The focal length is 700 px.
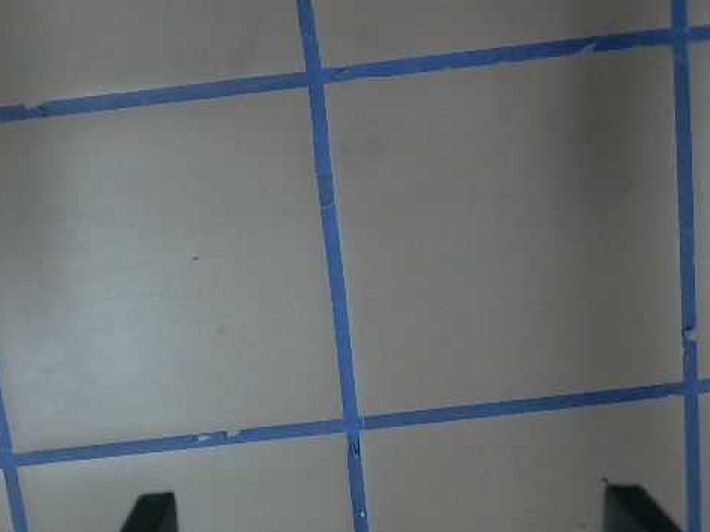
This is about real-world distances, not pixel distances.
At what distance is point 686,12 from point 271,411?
1.255 ft

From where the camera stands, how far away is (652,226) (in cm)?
47.7

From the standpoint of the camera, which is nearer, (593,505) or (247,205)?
(247,205)

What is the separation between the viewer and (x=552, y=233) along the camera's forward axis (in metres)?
0.476

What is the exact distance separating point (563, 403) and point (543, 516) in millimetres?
86

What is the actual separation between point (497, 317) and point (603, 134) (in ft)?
0.462

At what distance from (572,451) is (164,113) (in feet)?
1.202

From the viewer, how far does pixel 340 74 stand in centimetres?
45.4

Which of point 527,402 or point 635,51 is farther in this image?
point 527,402

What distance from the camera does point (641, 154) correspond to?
0.468m

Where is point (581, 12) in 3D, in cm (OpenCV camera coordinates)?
(14.5, -16.3, 45.1)

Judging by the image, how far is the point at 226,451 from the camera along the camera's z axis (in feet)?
1.630

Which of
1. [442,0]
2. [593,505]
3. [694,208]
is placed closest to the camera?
[442,0]

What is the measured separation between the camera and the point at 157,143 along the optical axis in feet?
1.502

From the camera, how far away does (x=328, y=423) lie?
0.495 metres

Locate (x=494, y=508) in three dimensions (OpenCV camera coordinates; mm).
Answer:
(100, 175, 510)

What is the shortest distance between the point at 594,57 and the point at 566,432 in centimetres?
25.7

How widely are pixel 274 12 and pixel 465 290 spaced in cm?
22.3

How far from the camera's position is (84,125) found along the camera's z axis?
0.454 m

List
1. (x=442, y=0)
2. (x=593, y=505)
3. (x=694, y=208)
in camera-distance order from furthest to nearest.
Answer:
(x=593, y=505), (x=694, y=208), (x=442, y=0)

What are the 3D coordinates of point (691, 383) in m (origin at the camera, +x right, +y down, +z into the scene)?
(0.235, 0.083, 0.498)

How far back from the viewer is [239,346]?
48.4cm

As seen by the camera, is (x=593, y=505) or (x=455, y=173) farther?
(x=593, y=505)
